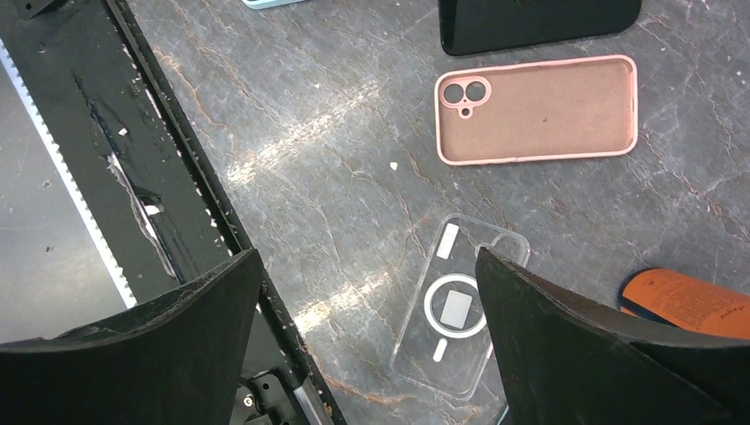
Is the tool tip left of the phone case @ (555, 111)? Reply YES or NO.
YES
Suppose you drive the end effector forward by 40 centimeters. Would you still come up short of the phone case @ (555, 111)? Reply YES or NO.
NO
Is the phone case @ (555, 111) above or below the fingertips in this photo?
above
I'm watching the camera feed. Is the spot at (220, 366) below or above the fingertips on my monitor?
below
